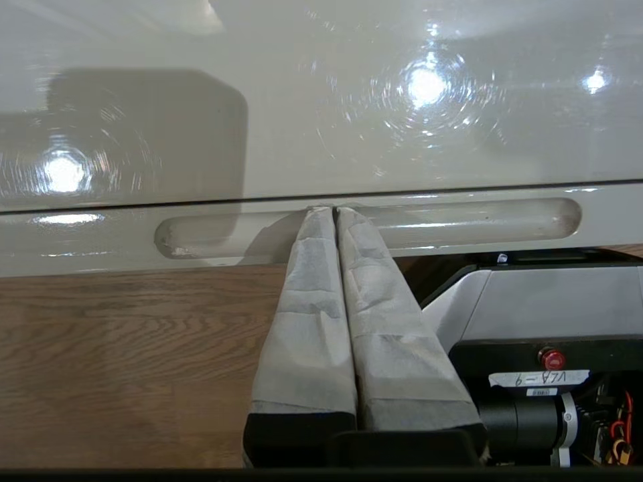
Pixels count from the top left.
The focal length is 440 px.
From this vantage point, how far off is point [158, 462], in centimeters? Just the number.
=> 81.2
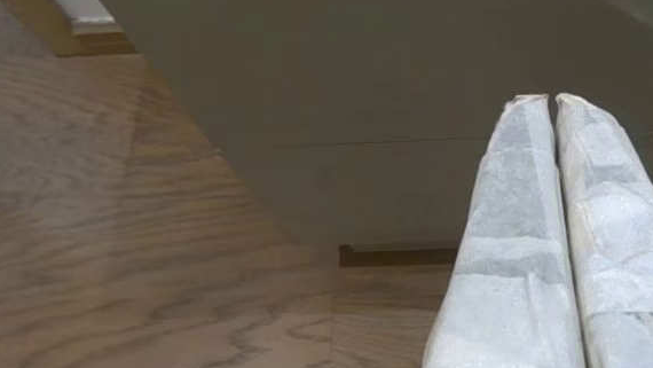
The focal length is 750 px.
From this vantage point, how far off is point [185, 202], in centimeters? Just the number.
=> 103.8
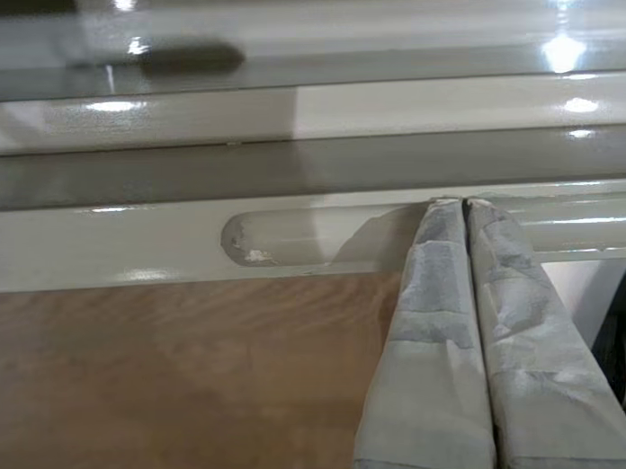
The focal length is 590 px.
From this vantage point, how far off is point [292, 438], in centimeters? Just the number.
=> 85.8
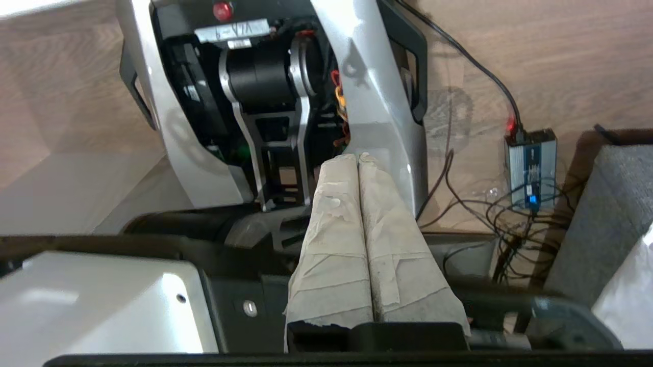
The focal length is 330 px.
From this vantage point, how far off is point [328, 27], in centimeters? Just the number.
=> 45.6
